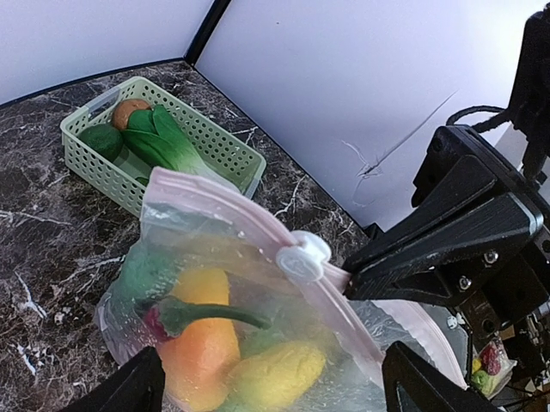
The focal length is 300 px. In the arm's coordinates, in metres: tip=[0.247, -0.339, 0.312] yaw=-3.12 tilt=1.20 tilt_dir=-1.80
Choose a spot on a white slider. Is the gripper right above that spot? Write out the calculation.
White slider: at (302, 256)
Spot straight below the gripper: (138, 389)
Error right in the picture ~ -0.007 m, ignoring height (the point only appears right of the landing spot because of the viewpoint)
Error up in the picture ~ 0.028 m
Picture right, in the arm's axes = (cos(yaw), sin(yaw)) = (cos(-3.12), sin(-3.12)) = (-1.000, -0.022)
Picture up, in the arm's axes = (-sin(yaw), cos(yaw)) = (0.022, -1.000)
Move = error right * picture right + error up * picture up = -0.007 * (-1.000, -0.022) + 0.028 * (0.022, -1.000) = (0.008, -0.028) m
New position = tip + move = (0.247, -0.339) + (0.008, -0.028) = (0.255, -0.367) m
Length of the move = sqrt(0.008**2 + (-0.028)**2) = 0.029 m
Lined up (within 0.02 m)? 0.029 >= 0.02, so no
